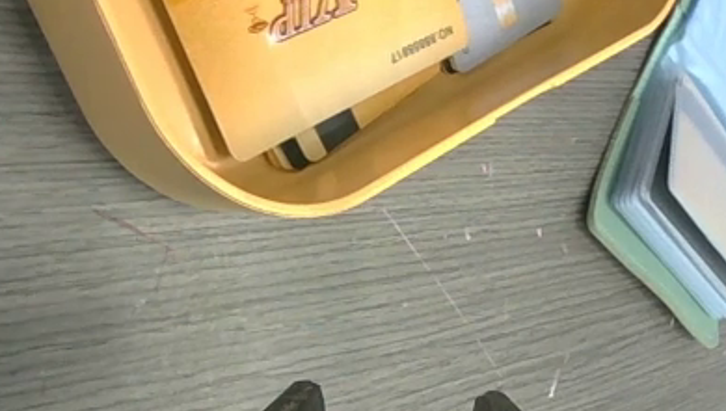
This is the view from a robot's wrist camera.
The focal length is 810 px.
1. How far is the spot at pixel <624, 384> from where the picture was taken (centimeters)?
31.0 centimeters
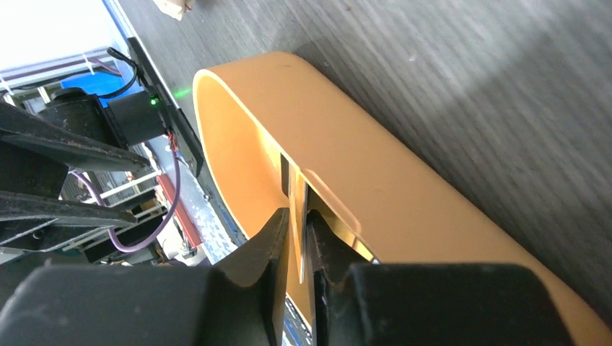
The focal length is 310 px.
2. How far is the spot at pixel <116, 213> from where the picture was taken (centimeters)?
17.0 centimeters
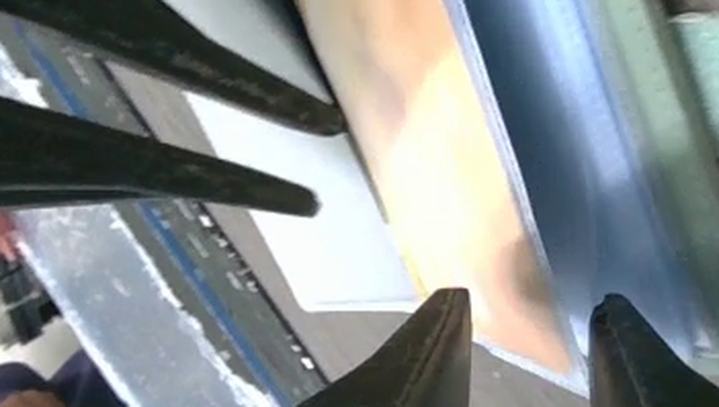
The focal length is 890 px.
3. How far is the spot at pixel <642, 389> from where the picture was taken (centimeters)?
9.3 centimeters
